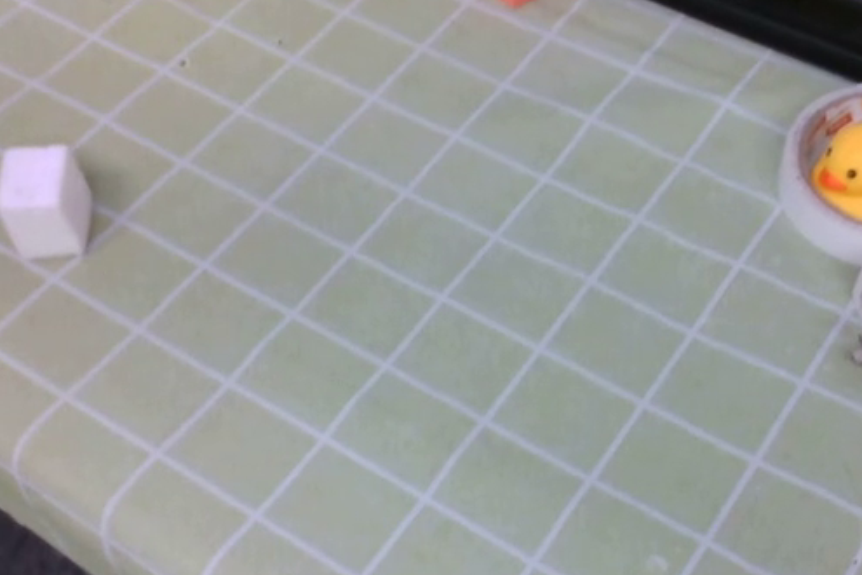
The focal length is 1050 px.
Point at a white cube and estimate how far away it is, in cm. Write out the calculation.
Position in the image: (42, 201)
Edges: (43, 147), (43, 258)
Apparent span = 258 - 147 = 111 px
True span ≈ 4.6 cm
Distance from the camera = focal length × true span / apparent span = 1050 × 4.6 / 111 = 43.5 cm
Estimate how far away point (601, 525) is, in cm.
38.5
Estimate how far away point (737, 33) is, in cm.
51.7
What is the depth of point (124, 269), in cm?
44.8
